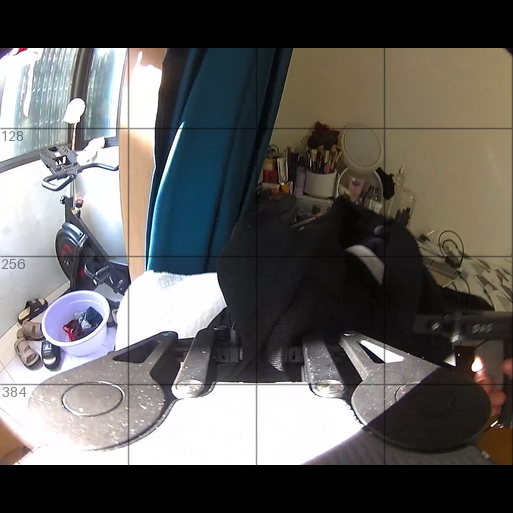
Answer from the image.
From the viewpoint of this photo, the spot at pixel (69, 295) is 110.8cm away.
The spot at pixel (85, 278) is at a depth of 118.6cm.
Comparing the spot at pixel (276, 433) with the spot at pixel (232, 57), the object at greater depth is the spot at pixel (232, 57).
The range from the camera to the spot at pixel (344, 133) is 81.9cm.
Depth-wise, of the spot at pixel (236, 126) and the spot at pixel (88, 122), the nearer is the spot at pixel (236, 126).
